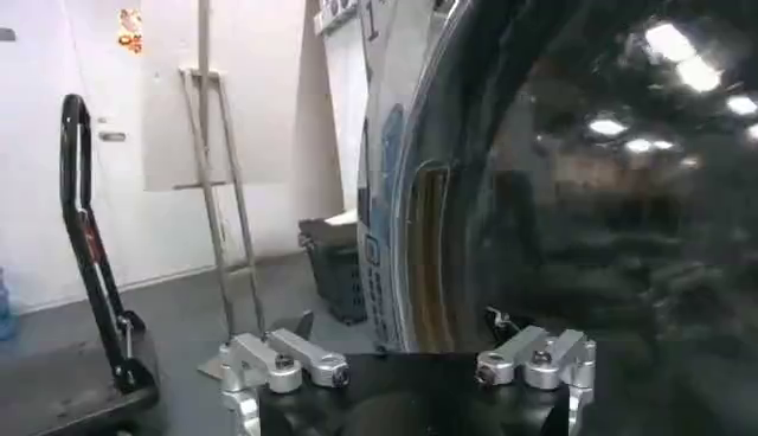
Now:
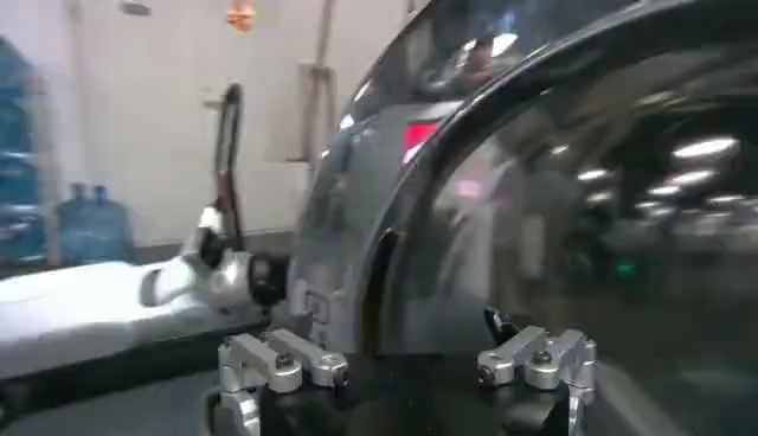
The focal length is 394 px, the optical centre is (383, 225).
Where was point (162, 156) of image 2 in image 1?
[52, 201]
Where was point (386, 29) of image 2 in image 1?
[284, 28]
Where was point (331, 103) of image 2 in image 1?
[224, 116]
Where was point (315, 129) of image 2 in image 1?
[209, 149]
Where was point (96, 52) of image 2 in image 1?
out of view
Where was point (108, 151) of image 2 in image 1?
out of view
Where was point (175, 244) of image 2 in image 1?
[77, 302]
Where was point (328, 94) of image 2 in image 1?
[220, 106]
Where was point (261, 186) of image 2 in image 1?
[178, 222]
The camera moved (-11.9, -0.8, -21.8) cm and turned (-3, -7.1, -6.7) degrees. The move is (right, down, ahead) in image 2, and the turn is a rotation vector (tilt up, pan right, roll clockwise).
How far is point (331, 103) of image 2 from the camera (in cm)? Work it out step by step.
Same point in image 1: (224, 116)
Lens distortion: small
Corrected for the turn = (224, 116) rotated by (3, 7.1, 6.7) degrees = (291, 83)
Disparity in x = 291 - 331 = -40 px
Pixels from centre = 291 - 383 = -92 px
Depth = (focal length * move right - pixels from centre * move ahead) / disparity = (394 * (-11.9) - (-92) * (-21.8)) / (-40) = (-4688.6 - 2005.6) / (-40) = -6694.2 / (-40) = 167.4 cm
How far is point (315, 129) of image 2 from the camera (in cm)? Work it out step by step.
Same point in image 1: (209, 149)
Lens distortion: small
Corrected for the turn = (209, 149) rotated by (3, 7.1, 6.7) degrees = (273, 115)
Disparity in x = 273 - 315 = -42 px
Pixels from centre = 273 - 383 = -110 px
Depth = (focal length * move right - pixels from centre * move ahead) / disparity = (394 * (-11.9) - (-110) * (-21.8)) / (-42) = (-4688.6 - 2398) / (-42) = -7086.6 / (-42) = 168.7 cm
